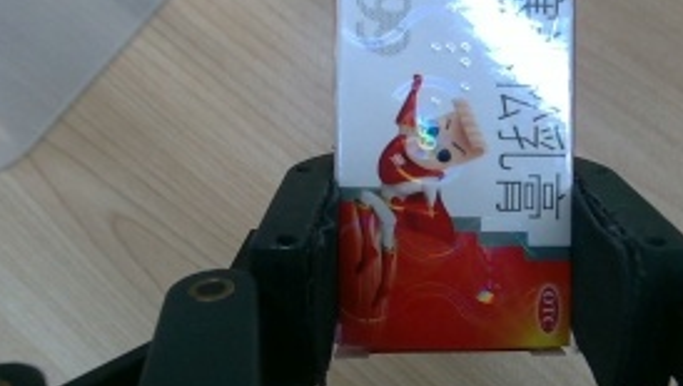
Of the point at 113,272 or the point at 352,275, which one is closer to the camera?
the point at 352,275

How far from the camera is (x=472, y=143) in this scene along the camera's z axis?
88 mm

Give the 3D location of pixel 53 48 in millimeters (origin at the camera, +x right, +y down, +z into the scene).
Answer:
(-102, -52, 201)

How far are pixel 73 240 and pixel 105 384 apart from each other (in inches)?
5.45

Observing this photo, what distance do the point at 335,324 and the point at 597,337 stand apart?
1.59 inches

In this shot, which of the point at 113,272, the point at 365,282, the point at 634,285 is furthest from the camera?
the point at 113,272

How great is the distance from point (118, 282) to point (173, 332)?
0.137m

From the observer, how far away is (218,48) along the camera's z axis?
194mm

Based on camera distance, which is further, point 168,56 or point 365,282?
point 168,56

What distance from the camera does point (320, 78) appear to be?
0.618 feet

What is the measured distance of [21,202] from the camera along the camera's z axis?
196mm

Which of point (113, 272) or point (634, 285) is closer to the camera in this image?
point (634, 285)

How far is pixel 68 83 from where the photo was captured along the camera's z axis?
199mm

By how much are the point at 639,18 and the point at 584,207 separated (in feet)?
0.444

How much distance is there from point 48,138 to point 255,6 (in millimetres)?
85

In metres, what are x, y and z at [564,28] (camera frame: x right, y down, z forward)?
(0.037, -0.027, 0.085)

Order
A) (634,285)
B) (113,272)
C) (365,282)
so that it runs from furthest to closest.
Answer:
(113,272) > (365,282) > (634,285)

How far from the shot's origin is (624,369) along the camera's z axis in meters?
0.072

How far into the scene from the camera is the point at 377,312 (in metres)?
0.091

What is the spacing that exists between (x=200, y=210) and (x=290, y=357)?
0.120m

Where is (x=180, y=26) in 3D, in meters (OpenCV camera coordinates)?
(-0.057, -0.060, 0.196)

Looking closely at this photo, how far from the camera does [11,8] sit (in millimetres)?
204

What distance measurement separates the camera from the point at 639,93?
17.7cm
